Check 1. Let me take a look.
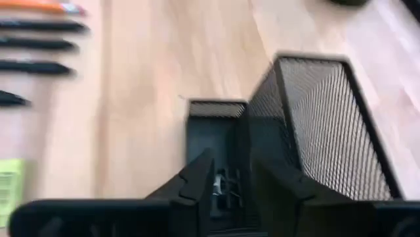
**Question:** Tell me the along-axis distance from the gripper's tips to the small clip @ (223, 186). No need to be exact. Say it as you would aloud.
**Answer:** Six centimetres.

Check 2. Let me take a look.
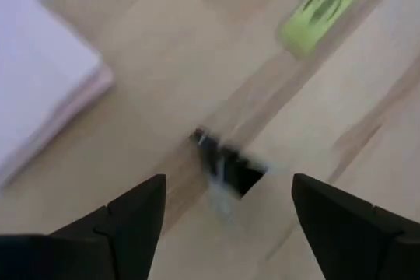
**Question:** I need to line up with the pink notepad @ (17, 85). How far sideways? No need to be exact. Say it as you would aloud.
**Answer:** Left: nine centimetres.

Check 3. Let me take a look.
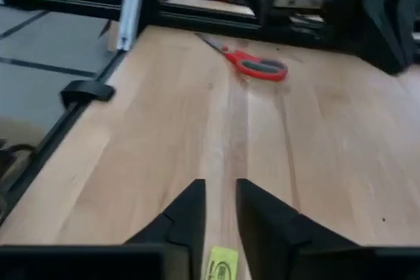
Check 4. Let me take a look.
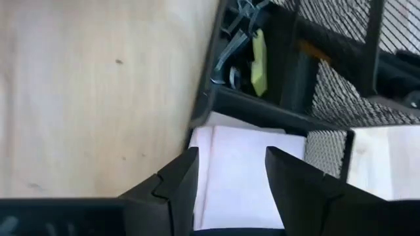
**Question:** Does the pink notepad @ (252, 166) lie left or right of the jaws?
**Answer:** Right.

